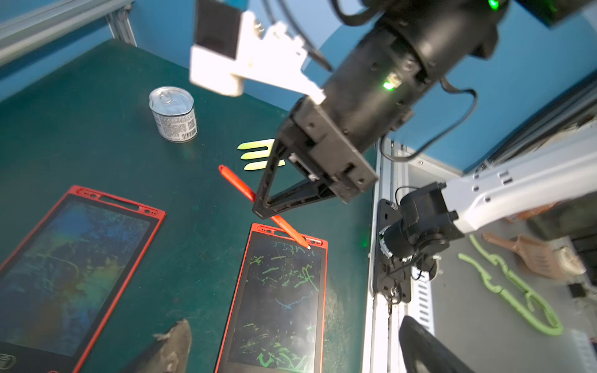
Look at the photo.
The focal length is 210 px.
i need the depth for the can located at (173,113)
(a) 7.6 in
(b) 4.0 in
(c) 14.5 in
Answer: (c) 14.5 in
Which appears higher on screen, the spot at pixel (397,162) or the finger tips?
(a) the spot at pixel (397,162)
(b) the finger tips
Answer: (a) the spot at pixel (397,162)
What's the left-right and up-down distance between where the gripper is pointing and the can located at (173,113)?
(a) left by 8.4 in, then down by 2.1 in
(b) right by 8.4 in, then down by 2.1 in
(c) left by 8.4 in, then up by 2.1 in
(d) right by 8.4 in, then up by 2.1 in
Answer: (c) left by 8.4 in, then up by 2.1 in
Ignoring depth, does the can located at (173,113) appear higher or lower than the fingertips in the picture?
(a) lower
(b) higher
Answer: (b) higher
